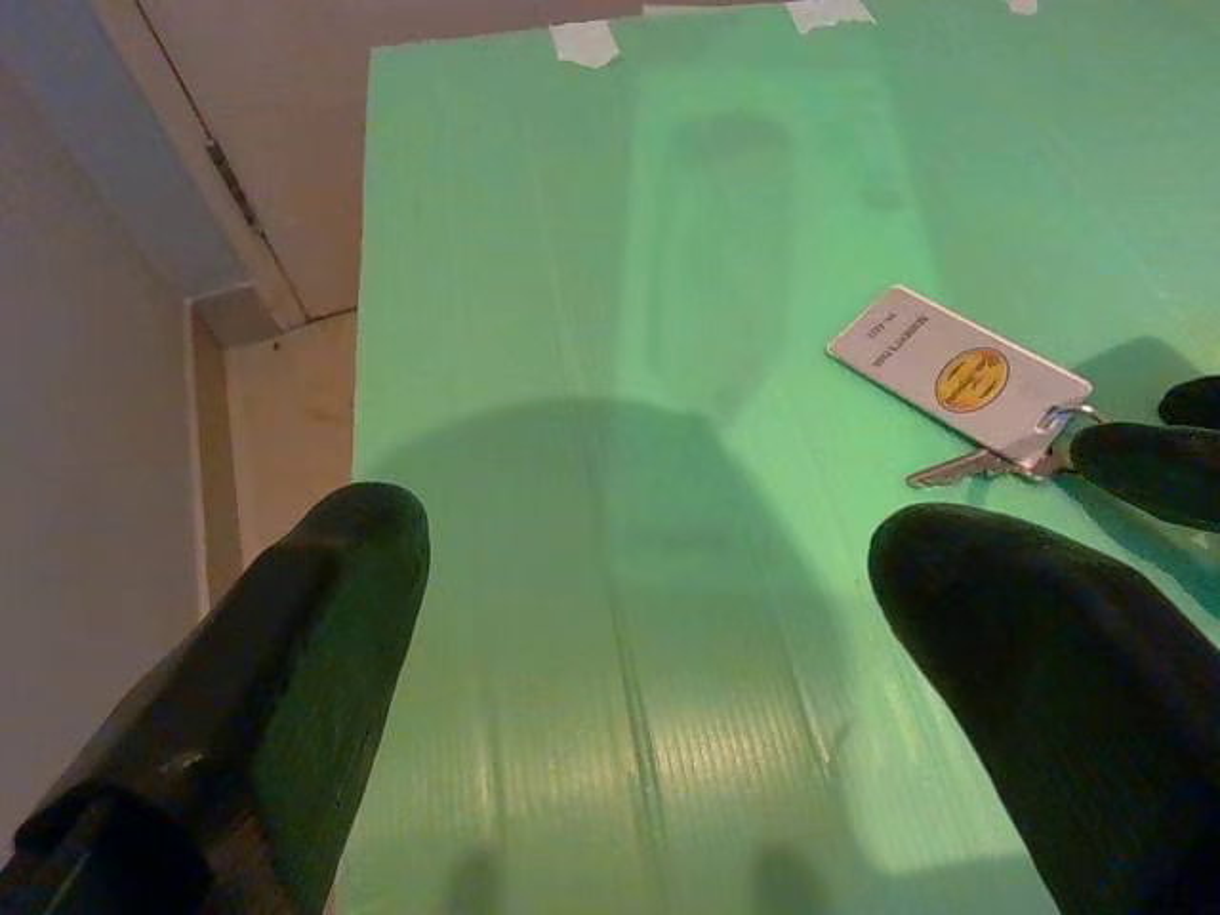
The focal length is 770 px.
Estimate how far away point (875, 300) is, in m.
0.298
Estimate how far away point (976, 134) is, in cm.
35.3
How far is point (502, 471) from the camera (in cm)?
26.0
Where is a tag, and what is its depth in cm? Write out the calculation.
Location: (967, 376)
Edge pixels: (858, 321), (1062, 428)
Size in pixels = √((1062 - 858)² + (428 - 321)²) = 230 px
Actual size ≈ 7.9 cm
Distance from the camera = focal length · actual size / size in pixels = 770 · 7.9 / 230 = 26.4 cm
